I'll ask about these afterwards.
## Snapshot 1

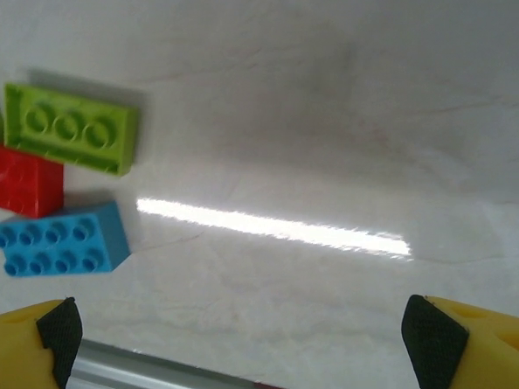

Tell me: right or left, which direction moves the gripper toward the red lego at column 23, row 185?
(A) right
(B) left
B

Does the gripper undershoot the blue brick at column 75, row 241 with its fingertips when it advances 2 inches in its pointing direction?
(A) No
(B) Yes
B

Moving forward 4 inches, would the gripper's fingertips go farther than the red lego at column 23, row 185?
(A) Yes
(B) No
A

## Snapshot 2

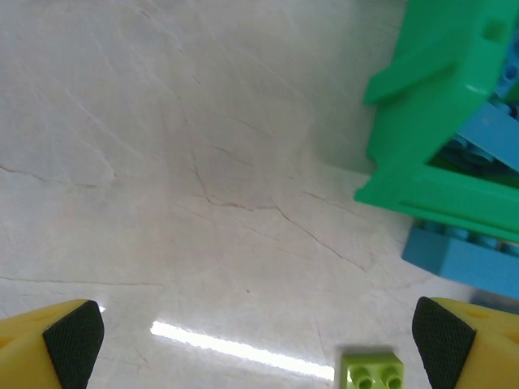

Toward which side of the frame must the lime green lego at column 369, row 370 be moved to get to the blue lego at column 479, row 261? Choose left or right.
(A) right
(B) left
A

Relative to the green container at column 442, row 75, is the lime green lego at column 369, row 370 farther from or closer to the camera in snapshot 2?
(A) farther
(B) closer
A

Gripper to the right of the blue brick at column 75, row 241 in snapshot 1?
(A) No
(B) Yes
B

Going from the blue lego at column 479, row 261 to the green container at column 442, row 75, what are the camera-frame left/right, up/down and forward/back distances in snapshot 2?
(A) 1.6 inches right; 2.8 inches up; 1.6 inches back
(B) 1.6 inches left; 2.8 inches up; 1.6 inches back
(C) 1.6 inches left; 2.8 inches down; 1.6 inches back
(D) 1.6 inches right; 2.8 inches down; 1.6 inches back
B

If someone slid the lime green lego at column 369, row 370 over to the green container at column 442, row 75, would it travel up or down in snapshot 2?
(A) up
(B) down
A

